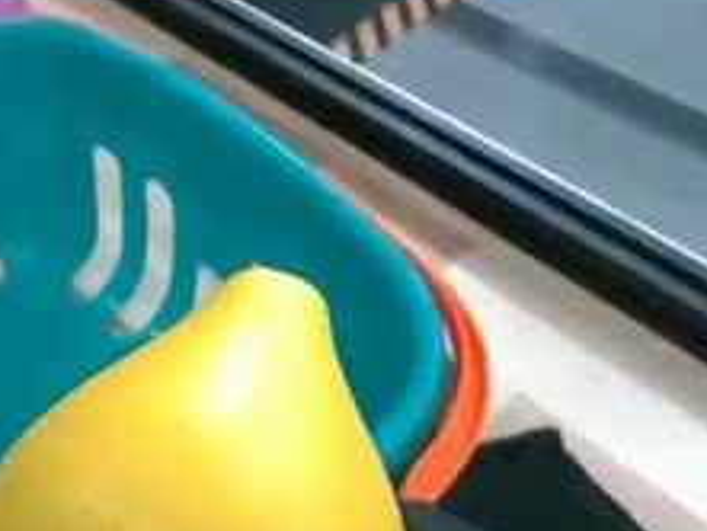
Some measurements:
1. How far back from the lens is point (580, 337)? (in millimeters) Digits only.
393
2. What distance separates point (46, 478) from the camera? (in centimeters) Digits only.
8.7
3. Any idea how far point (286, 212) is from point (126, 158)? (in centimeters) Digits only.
8.2
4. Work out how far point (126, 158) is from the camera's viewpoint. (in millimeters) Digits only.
366
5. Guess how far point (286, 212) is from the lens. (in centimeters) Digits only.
31.4
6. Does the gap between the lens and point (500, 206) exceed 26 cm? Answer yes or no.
Yes
